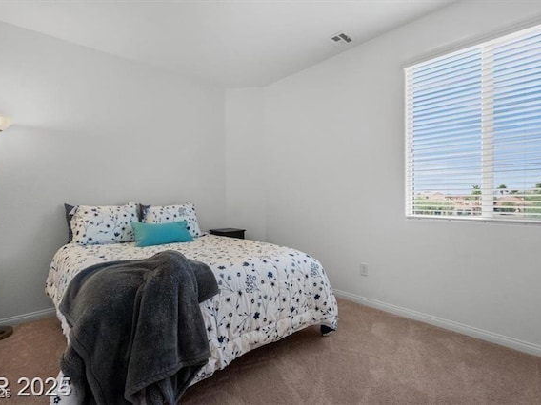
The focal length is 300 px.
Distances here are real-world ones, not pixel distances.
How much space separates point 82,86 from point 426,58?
129 inches

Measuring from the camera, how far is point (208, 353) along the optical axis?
1.47 m

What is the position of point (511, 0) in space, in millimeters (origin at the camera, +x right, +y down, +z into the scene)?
(1712, -1438, 2187)

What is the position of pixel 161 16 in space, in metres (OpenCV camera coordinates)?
(-0.93, -1.59, 2.54)

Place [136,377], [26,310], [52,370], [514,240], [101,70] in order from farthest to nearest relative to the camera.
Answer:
[101,70] > [26,310] > [514,240] > [52,370] > [136,377]

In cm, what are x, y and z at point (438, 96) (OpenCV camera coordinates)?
(143, -91, 261)

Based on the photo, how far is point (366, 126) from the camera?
307 cm

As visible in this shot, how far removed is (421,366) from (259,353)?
1048 millimetres

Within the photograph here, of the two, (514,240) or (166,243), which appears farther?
(166,243)

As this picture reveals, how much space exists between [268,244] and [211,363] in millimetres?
1155

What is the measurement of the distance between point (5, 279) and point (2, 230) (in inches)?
16.8

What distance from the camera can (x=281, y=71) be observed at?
3.71 m

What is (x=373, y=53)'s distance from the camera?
9.81ft

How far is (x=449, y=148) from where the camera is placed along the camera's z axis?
2564 millimetres

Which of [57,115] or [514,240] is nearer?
[514,240]

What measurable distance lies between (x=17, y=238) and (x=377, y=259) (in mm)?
3338

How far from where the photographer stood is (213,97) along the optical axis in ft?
13.5

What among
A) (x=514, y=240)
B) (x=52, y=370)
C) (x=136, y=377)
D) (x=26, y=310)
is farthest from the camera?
(x=26, y=310)

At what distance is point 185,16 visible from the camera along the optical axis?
100 inches

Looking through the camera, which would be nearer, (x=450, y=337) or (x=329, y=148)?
(x=450, y=337)

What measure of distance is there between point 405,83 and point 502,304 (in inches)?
77.6

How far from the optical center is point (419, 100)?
2727 millimetres

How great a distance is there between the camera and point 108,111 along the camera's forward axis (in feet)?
10.5
